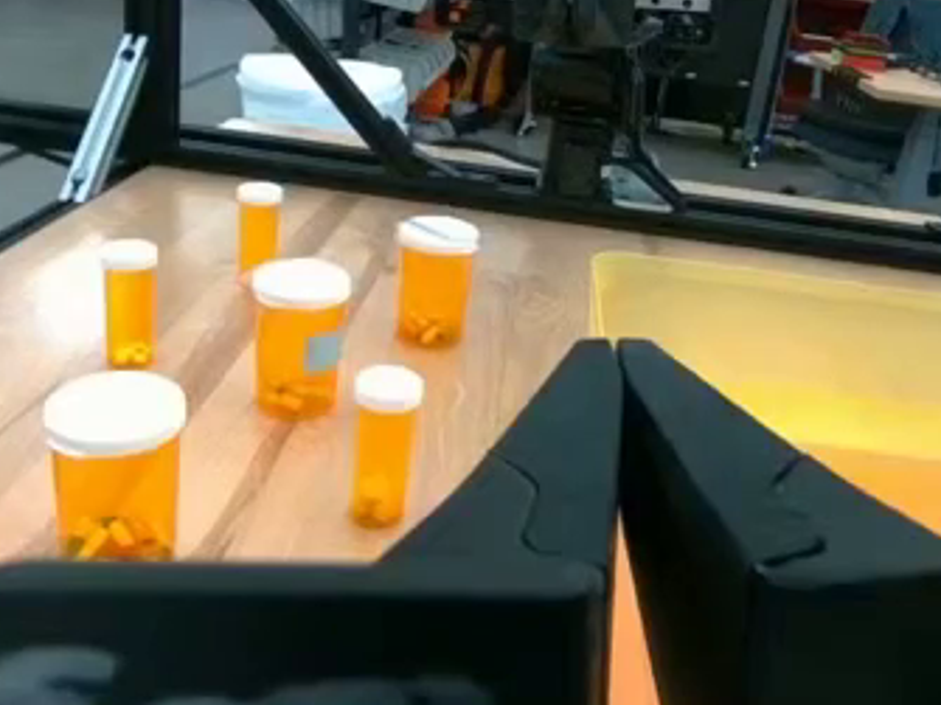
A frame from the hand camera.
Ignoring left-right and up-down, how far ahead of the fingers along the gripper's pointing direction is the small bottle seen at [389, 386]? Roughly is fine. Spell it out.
twenty-one centimetres
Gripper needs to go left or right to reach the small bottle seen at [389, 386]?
left
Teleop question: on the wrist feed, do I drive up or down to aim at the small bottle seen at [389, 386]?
down
